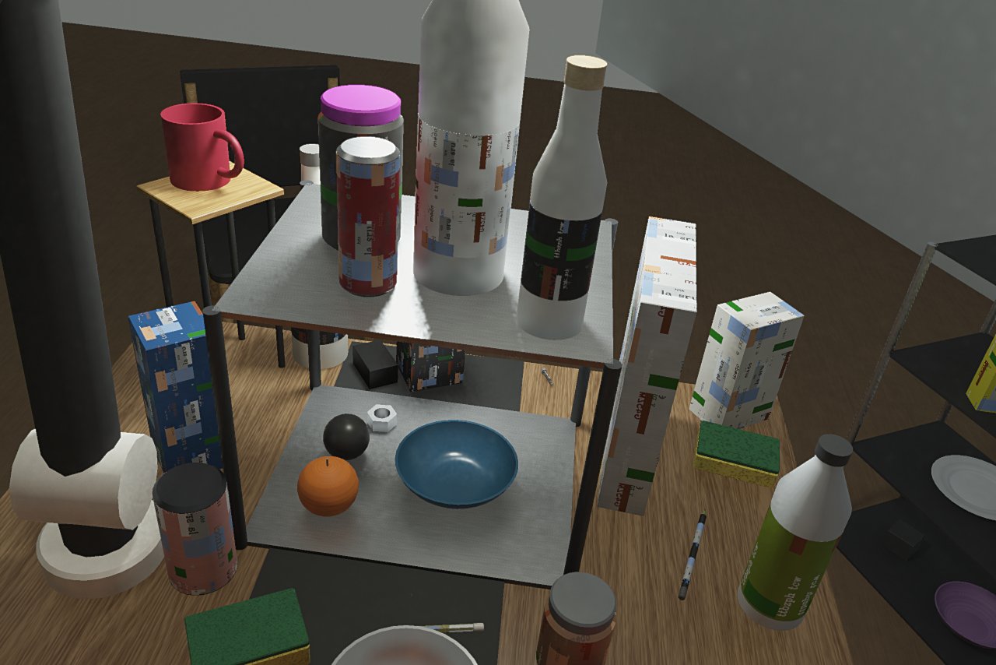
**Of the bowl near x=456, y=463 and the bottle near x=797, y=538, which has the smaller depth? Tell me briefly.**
The bottle is in front.

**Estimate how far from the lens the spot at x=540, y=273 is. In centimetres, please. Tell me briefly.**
Its depth is about 69.4 cm.

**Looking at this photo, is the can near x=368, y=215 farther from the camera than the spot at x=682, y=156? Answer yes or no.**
no

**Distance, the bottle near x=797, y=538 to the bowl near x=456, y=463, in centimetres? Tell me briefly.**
About 39.5 cm.

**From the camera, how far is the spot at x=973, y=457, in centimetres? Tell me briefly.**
I'd estimate 204.5 cm.

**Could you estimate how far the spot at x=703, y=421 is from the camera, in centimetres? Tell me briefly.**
Depth: 107.2 cm.

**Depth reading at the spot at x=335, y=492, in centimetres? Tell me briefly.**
88.1 cm from the camera.

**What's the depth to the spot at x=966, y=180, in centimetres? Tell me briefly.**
Maybe 335.0 cm.

